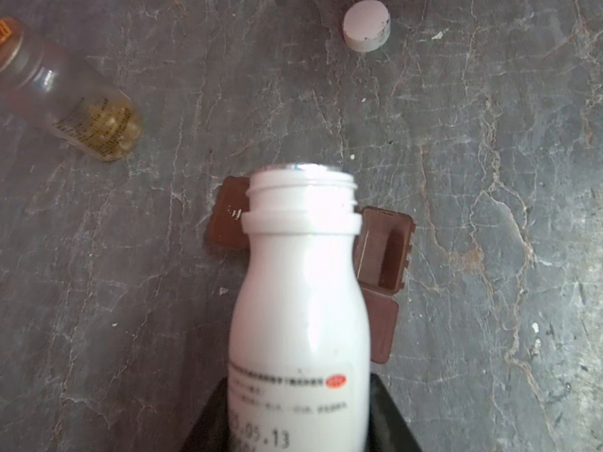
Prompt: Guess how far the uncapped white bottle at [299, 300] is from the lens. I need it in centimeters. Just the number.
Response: 7.2

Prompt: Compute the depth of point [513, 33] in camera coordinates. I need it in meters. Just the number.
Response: 0.204

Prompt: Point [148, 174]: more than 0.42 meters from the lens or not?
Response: no

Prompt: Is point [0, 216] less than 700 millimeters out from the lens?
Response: yes

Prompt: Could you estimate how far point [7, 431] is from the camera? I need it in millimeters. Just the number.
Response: 232

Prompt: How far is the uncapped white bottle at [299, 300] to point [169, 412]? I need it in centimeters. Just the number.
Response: 17.9

